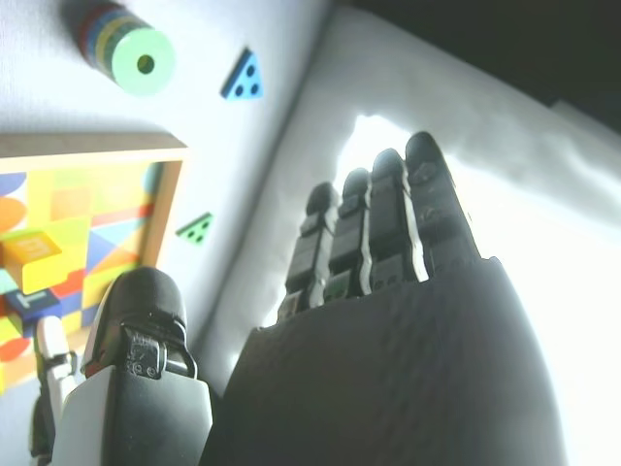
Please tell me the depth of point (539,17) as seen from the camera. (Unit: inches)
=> Around 14.6 inches.
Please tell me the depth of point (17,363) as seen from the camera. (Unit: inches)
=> Around 12.2 inches.
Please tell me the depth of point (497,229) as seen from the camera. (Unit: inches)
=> Around 15.3 inches.
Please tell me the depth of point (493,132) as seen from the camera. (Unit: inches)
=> Around 14.5 inches.
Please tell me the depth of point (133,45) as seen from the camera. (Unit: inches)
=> Around 7.7 inches.
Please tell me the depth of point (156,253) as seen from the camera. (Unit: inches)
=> Around 14.5 inches.
